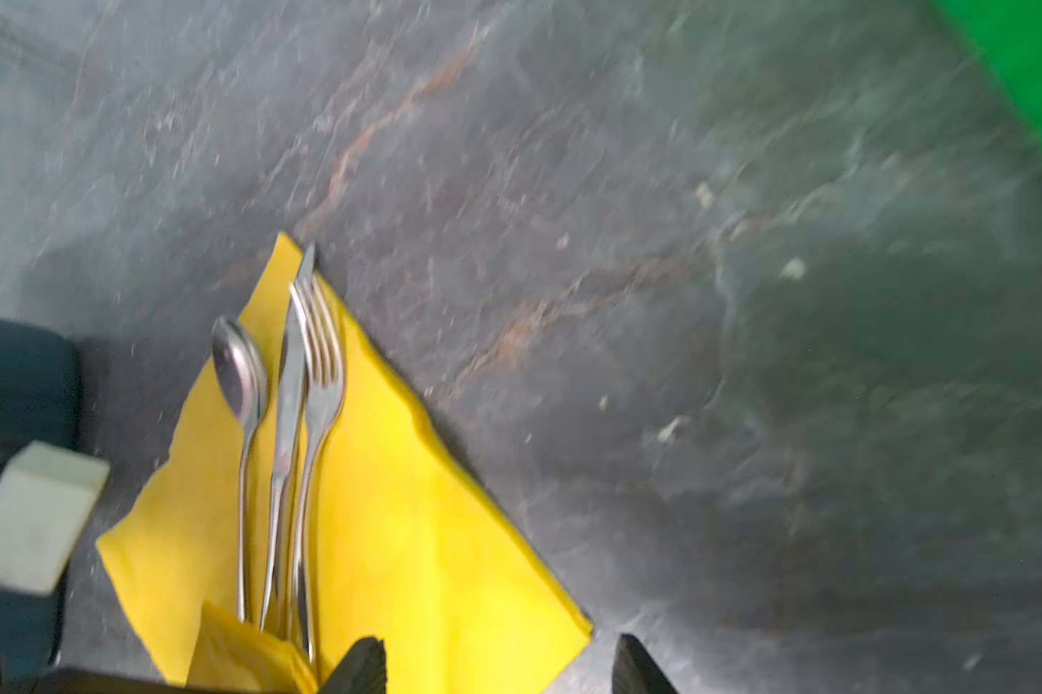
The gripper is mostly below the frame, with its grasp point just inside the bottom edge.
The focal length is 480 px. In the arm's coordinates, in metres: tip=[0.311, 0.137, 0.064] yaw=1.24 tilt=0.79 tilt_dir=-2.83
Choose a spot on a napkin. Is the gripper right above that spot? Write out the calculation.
Napkin: pixel (431, 578)
Where the gripper would land: (584, 606)
Offset right in the picture: about -0.055 m
Offset up in the picture: about 0.002 m
Picture right, in the arm's axes = (cos(yaw), sin(yaw)) = (cos(1.24), sin(1.24)) = (0.325, 0.946)
Picture up, in the arm's axes = (-sin(yaw), cos(yaw)) = (-0.946, 0.325)
Move = offset right * picture right + offset up * picture up = -0.055 * (0.325, 0.946) + 0.002 * (-0.946, 0.325) = (-0.020, -0.051) m
Goal = tip + move = (0.311, 0.137) + (-0.020, -0.051) = (0.291, 0.086) m
Length of the move = sqrt((-0.020)^2 + (-0.051)^2) = 0.055 m
Lined up (within 0.02 m)? 0.055 >= 0.02, so no
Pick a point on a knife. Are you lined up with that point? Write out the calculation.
Knife: pixel (292, 360)
Where the gripper would land: (584, 606)
Offset right in the picture: about -0.127 m
Offset up in the picture: about 0.081 m
Picture right, in the arm's axes = (cos(yaw), sin(yaw)) = (cos(1.24), sin(1.24)) = (0.325, 0.946)
Picture up, in the arm's axes = (-sin(yaw), cos(yaw)) = (-0.946, 0.325)
Move = offset right * picture right + offset up * picture up = -0.127 * (0.325, 0.946) + 0.081 * (-0.946, 0.325) = (-0.118, -0.094) m
Goal = tip + move = (0.311, 0.137) + (-0.118, -0.094) = (0.193, 0.043) m
Length of the move = sqrt((-0.118)^2 + (-0.094)^2) = 0.151 m
Lined up (within 0.02 m)? 0.151 >= 0.02, so no
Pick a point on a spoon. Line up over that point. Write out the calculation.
Spoon: pixel (240, 370)
Where the gripper would land: (584, 606)
Offset right in the picture: about -0.152 m
Offset up in the picture: about 0.078 m
Picture right, in the arm's axes = (cos(yaw), sin(yaw)) = (cos(1.24), sin(1.24)) = (0.325, 0.946)
Picture up, in the arm's axes = (-sin(yaw), cos(yaw)) = (-0.946, 0.325)
Move = offset right * picture right + offset up * picture up = -0.152 * (0.325, 0.946) + 0.078 * (-0.946, 0.325) = (-0.123, -0.118) m
Goal = tip + move = (0.311, 0.137) + (-0.123, -0.118) = (0.188, 0.019) m
Length of the move = sqrt((-0.123)^2 + (-0.118)^2) = 0.170 m
Lined up to begin with (within 0.02 m)? 0.170 >= 0.02, so no
